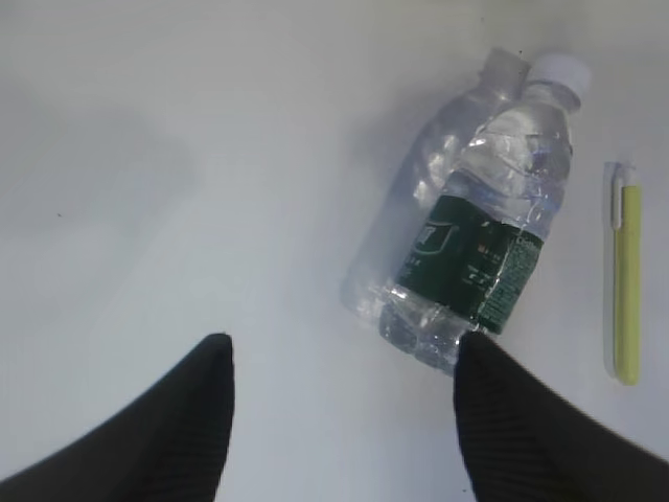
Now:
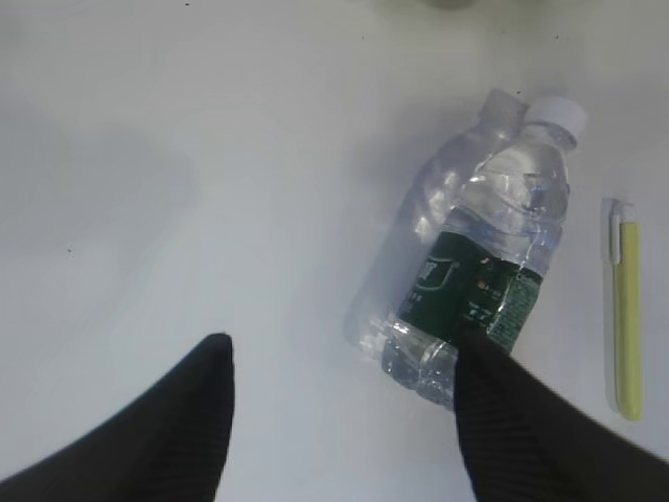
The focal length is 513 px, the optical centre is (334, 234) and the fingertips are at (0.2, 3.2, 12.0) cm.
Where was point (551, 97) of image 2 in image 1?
[554, 55]
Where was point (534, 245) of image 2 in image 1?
[535, 208]
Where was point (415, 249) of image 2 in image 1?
[413, 213]
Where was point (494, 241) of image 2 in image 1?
[495, 204]
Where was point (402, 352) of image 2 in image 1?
[401, 318]
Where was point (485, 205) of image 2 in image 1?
[486, 168]
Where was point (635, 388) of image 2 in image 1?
[632, 353]
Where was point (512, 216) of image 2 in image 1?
[513, 178]
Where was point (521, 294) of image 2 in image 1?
[521, 258]
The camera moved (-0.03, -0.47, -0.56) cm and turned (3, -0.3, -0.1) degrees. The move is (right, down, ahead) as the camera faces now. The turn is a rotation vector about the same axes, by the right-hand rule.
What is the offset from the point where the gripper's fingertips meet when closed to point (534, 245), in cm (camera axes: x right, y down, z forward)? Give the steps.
Match in image 1: (535, 208)
Lens distortion: small, but the parallax is too slight for a reliable depth
Depth ~ 26.1 cm
Right of the camera = (x - centre x) * depth / focal length = (534 - 334) * 26.1 / 513 = 10.2 cm
Down from the camera = (y - centre y) * depth / focal length = (245 - 234) * 26.1 / 513 = 0.6 cm
From the fingertips = (right, down, depth) - fingertips = (10.2, 0.6, 26.1) - (0.2, 3.2, 12.0) = (10.0, -2.6, 14.1) cm
Between the fingers? no
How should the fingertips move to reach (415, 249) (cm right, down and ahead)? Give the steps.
Match in image 1: (413, 213)
Lens distortion: small
Without the rotation = (413, 213) rotated by (-3, 0.3, 0.1) degrees = (416, 240)
Parallax in y = 240 - 249 = -9 px, too small to triangulate
Depth ~ 31.3 cm
Right of the camera = (x - centre x) * depth / focal length = (415 - 334) * 31.3 / 513 = 4.9 cm
Down from the camera = (y - centre y) * depth / focal length = (249 - 234) * 31.3 / 513 = 0.9 cm
From the fingertips = (right, down, depth) - fingertips = (4.9, 0.9, 31.3) - (0.2, 3.2, 12.0) = (4.7, -2.3, 19.3) cm
Between the fingers? no
